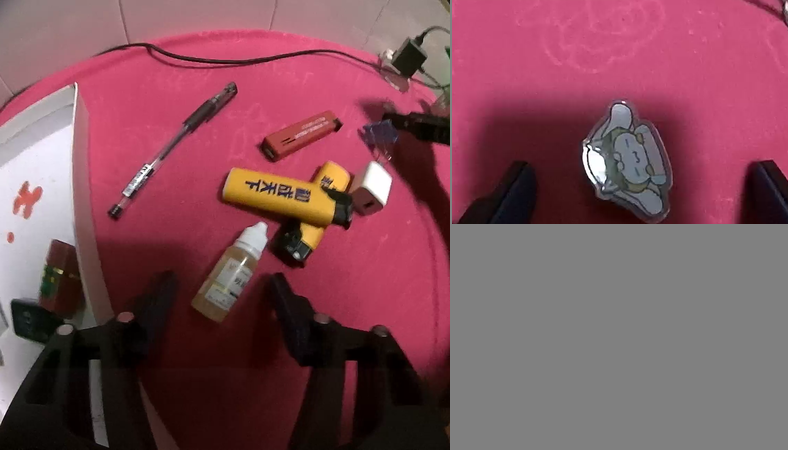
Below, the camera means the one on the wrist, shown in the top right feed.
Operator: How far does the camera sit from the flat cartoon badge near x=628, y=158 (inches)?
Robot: 4.2 in or so.
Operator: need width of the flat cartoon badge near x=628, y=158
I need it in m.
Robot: It measures about 0.035 m.
